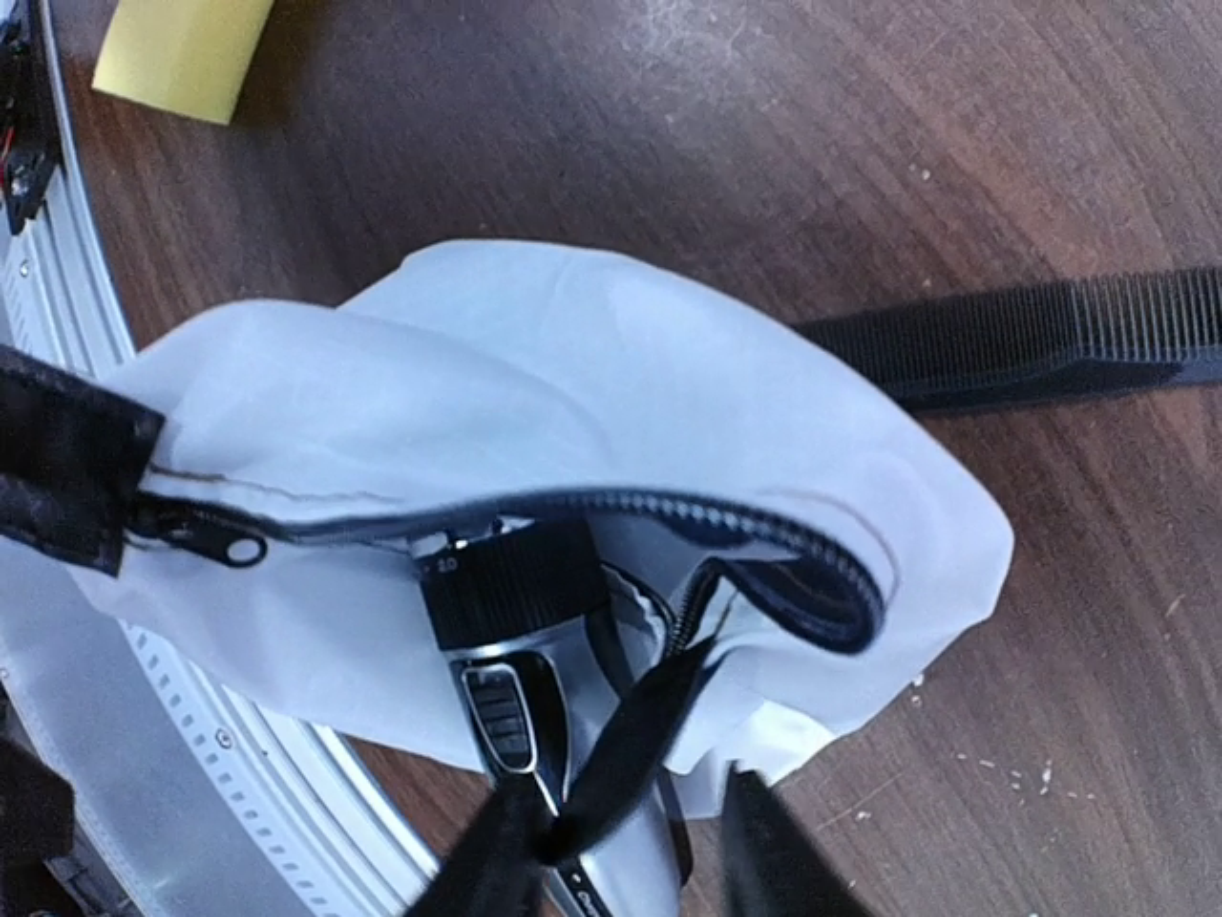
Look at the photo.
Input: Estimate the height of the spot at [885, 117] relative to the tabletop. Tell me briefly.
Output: Its height is 0.0 cm.
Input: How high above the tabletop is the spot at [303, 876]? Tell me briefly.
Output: It's 0.0 cm up.
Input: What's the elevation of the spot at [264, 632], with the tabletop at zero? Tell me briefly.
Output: It's 6.6 cm up.
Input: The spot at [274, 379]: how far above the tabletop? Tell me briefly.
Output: Its height is 7.5 cm.
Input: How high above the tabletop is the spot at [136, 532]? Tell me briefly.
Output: It's 9.1 cm up.
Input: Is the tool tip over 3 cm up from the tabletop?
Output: Yes.
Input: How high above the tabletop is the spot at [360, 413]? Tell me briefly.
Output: It's 6.9 cm up.
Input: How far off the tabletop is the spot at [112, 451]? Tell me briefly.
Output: It's 9.3 cm up.
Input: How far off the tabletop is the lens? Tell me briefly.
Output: The camera is at 13.8 cm.
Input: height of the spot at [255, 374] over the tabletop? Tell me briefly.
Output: Its height is 7.6 cm.
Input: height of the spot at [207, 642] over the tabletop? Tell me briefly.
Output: It's 7.7 cm up.
